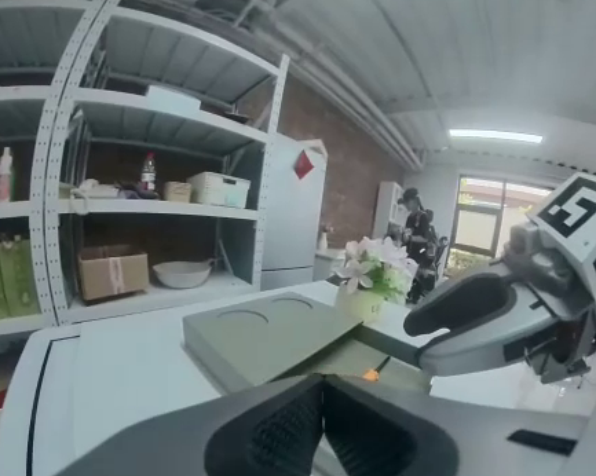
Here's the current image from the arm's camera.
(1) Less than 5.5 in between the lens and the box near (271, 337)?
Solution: No.
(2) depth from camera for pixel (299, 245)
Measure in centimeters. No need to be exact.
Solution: 149 cm from the camera.
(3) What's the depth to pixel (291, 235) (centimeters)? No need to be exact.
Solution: Close to 142 cm.
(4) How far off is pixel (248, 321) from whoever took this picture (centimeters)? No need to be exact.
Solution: About 29 cm.
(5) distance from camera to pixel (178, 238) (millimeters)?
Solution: 1414 mm.
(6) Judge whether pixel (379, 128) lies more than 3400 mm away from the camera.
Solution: No.
